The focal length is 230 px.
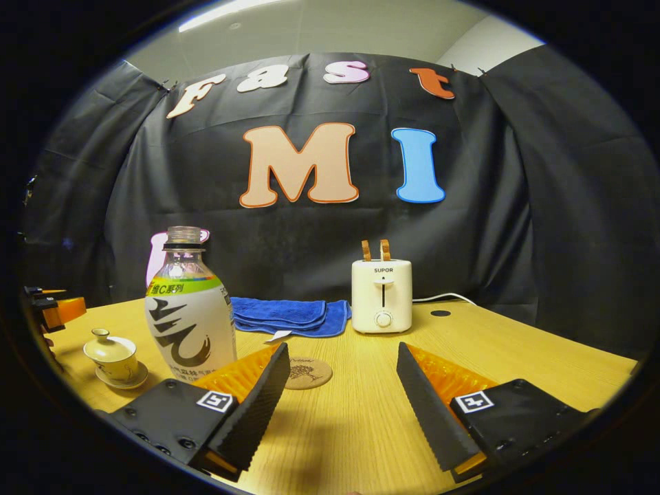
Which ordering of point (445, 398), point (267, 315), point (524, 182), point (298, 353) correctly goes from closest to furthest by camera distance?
point (445, 398)
point (298, 353)
point (267, 315)
point (524, 182)

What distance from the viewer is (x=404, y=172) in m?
0.663

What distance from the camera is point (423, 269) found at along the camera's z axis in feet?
2.186

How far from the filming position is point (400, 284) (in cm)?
42.7

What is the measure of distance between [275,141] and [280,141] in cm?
1.6

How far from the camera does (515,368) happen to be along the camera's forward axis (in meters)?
0.191

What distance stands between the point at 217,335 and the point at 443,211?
73.2 centimetres

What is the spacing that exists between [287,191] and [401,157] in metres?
0.394

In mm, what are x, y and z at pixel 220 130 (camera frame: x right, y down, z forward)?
(-437, -515, 668)

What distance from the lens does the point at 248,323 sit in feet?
1.525

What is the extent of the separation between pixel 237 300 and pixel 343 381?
1.514ft

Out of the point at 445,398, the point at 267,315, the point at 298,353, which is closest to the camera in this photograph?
the point at 445,398

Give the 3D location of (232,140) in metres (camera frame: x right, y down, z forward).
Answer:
(-0.365, -0.444, 0.669)

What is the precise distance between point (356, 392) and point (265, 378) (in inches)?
7.73

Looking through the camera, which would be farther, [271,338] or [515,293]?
[515,293]

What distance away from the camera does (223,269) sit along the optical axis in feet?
2.360

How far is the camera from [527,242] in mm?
610

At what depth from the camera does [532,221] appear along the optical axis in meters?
0.596

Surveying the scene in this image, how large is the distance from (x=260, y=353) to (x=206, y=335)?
0.039 metres

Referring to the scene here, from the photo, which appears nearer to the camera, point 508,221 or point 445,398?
point 445,398

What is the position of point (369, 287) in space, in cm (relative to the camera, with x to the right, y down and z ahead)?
(8.0, 9.3, 43.9)

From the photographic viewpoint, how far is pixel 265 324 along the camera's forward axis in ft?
1.520
